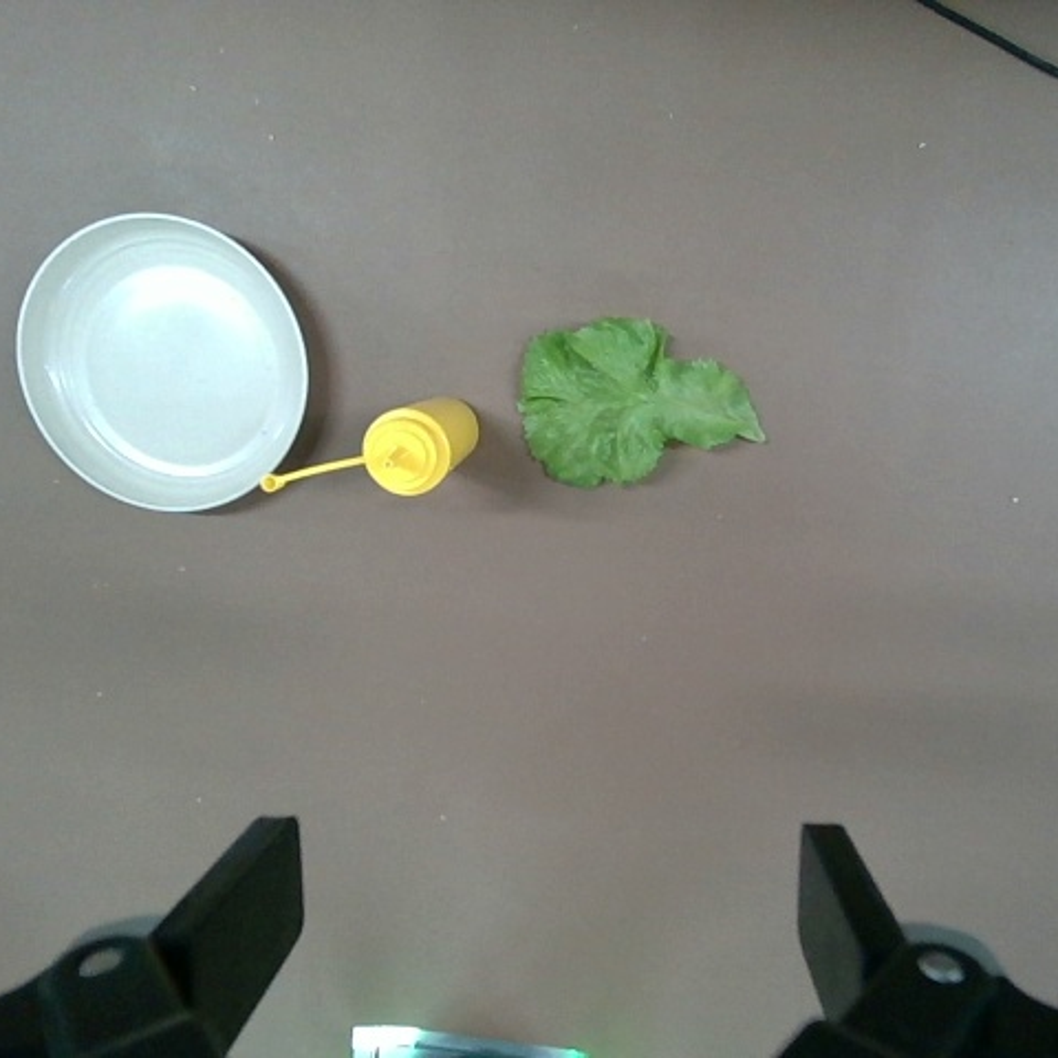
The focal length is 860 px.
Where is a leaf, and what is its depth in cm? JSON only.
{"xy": [605, 397], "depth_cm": 58.6}
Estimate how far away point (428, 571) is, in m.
0.626
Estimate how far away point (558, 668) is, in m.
0.639
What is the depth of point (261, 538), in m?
0.623
